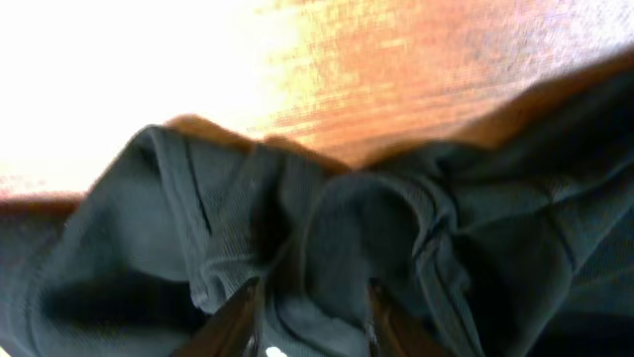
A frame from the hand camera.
Question: For the next grasp on the garment at [487, 231], shift left or shift right?
Answer: right

